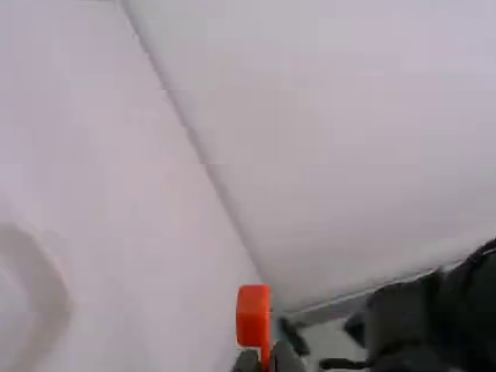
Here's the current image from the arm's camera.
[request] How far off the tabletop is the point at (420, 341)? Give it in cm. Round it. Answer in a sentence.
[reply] It's 36cm up.
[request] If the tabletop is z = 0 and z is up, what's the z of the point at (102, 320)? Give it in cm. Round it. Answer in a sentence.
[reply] It's 0cm up.
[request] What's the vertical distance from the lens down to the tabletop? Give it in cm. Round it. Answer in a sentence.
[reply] It's 39cm up.
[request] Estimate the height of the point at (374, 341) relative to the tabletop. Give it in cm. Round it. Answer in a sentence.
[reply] Its height is 34cm.
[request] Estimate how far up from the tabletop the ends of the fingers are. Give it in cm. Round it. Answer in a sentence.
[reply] I'd estimate 35cm.
